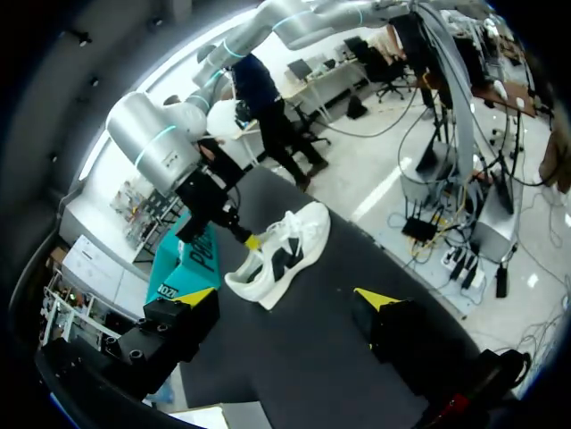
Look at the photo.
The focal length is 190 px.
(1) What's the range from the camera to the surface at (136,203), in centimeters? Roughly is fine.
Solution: 270
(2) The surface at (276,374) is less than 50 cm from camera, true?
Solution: yes
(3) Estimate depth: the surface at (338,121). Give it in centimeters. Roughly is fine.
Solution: 267
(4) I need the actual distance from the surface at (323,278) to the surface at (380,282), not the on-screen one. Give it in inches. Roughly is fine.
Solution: 5
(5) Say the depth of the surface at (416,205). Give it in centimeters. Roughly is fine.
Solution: 96
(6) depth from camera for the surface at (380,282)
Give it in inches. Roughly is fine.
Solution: 12
